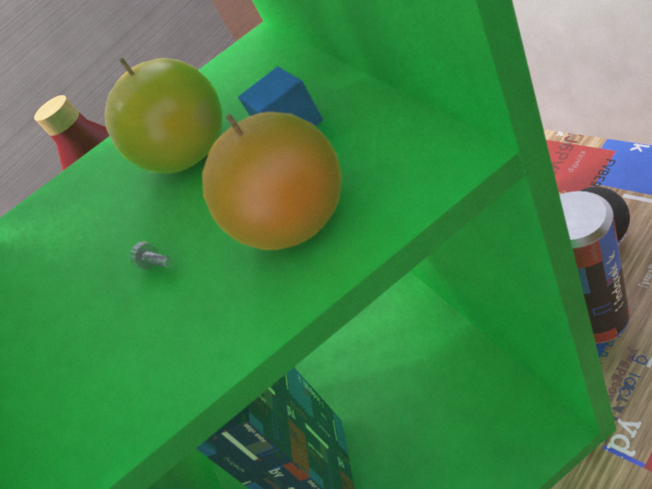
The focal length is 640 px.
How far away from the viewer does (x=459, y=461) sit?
19.45 inches

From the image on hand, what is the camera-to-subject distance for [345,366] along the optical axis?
1.960 feet

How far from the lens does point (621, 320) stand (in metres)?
0.51

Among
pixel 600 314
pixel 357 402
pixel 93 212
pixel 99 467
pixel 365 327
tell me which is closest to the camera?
pixel 99 467

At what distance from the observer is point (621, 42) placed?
0.71 meters

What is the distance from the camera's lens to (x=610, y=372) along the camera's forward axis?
0.50 meters

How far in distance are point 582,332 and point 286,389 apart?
20.5cm

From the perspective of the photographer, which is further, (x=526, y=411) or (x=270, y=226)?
(x=526, y=411)

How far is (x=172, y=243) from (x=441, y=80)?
16.1 cm

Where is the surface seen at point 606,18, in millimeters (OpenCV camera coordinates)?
(308, -248, 698)

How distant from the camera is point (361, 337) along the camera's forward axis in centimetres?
61.1

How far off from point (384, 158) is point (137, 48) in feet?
2.27

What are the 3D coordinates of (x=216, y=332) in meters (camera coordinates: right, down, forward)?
(-0.048, 0.039, 0.281)

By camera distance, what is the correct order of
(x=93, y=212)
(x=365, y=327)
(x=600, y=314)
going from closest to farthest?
(x=93, y=212) < (x=600, y=314) < (x=365, y=327)

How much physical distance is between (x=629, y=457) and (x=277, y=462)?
0.836ft

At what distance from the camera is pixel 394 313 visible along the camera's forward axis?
2.012 ft

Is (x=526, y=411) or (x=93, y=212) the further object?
(x=526, y=411)

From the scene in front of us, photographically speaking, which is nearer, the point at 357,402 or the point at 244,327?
the point at 244,327

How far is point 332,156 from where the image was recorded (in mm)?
273

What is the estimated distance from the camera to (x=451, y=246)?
45.8cm

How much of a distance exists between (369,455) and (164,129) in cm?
32.7

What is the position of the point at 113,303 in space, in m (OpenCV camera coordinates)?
(-0.109, 0.030, 0.326)

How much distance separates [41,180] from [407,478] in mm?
621
